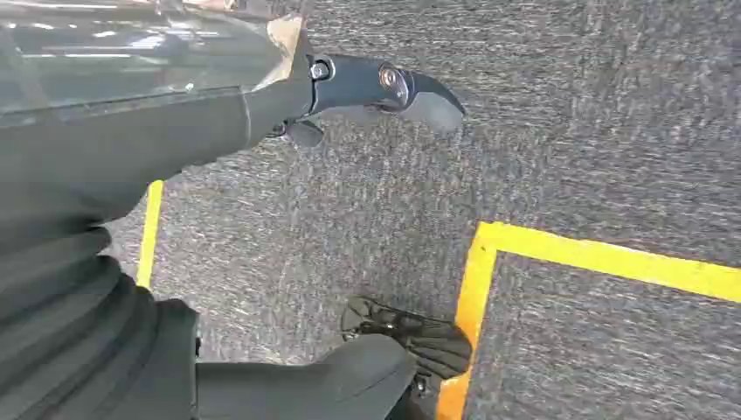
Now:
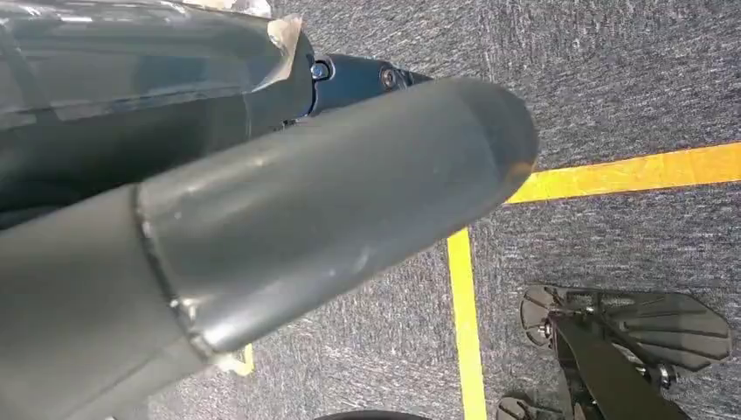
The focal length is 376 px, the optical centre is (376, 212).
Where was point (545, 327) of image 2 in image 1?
[354, 334]
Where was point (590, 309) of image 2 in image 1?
[390, 326]
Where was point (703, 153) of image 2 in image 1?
[492, 229]
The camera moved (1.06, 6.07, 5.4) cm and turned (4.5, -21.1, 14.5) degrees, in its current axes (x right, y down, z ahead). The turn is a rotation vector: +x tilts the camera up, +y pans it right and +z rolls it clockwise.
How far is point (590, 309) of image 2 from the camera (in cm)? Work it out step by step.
Same point in image 1: (390, 326)
Lens distortion: small
With the camera's turn undone = (390, 326) rotated by (-4.5, 21.1, -14.5) degrees = (576, 346)
Shift in y = 346 − 309 = 37 px
Pixels from centre = 346 − 212 = 134 px
Depth = (focal length × move down − pixels from centre × move ahead) ÷ shift = (376 × 6.07 − 134 × 5.4) ÷ 37 = (2282.32 − 723.6) ÷ 37 = 1558.72 ÷ 37 = 42.1 cm
